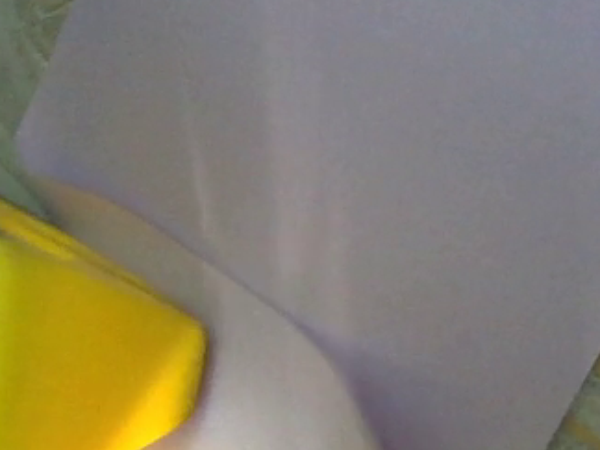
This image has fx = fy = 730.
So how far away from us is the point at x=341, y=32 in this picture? Roughly 10.1 centimeters
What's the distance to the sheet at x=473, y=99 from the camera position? Roughly 9.1 centimeters
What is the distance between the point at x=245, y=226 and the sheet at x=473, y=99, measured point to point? Roughly 3.7 centimeters
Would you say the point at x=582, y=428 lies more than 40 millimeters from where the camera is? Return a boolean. True
